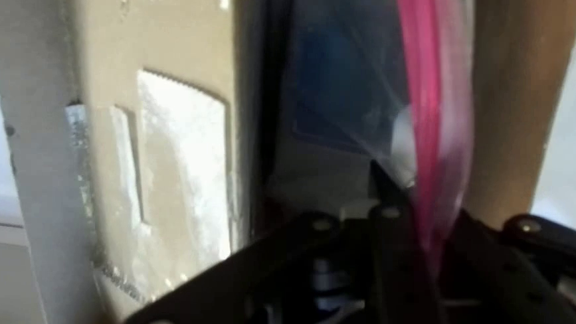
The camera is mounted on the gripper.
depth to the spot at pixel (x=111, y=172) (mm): 218
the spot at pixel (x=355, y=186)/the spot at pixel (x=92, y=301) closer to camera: spot at pixel (x=355, y=186)
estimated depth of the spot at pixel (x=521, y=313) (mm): 84
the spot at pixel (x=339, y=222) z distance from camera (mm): 123
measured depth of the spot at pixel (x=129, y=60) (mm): 182
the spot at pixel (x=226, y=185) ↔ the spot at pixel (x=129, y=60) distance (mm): 61
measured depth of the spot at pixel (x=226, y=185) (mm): 167
